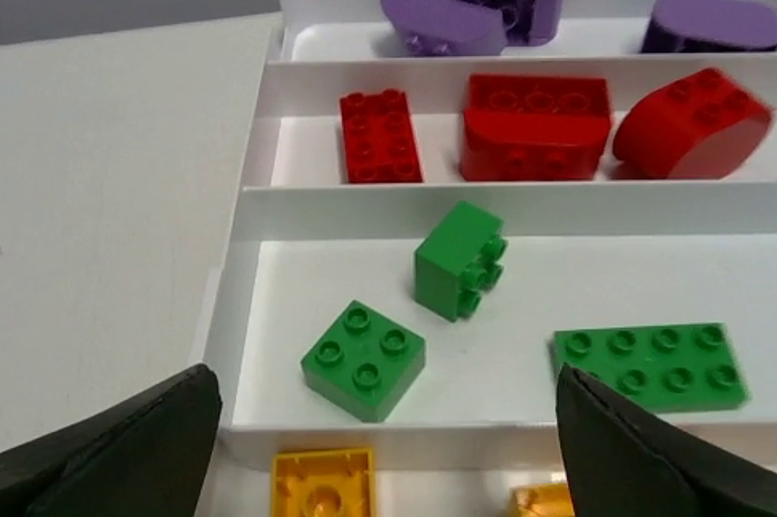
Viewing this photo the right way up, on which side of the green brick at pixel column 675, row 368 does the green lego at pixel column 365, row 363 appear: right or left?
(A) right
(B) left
B

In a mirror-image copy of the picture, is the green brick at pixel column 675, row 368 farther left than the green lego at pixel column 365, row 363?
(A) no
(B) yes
B

